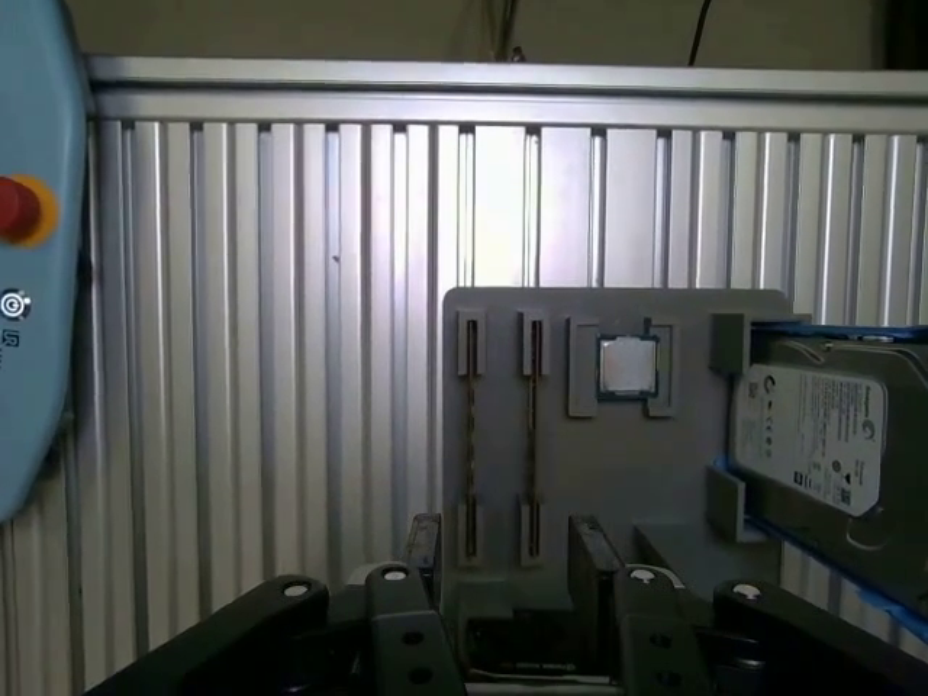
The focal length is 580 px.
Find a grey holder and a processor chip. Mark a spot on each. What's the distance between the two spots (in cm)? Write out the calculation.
Grey holder: at (582, 480), depth ≈ 34.3 cm
Processor chip: at (627, 366), depth ≈ 32.8 cm
Offset across the image ≈ 7.2 cm
Depth offset = 34.3 − 32.8 = 1.5 cm
Distance = √(offset across the image² + depth offset²) = √(7.2² + 1.5²) = 7.4 cm
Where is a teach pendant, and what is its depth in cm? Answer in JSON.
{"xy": [29, 290], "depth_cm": 29.9}
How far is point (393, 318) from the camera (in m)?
0.342
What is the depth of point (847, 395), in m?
0.242
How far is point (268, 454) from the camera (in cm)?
34.6
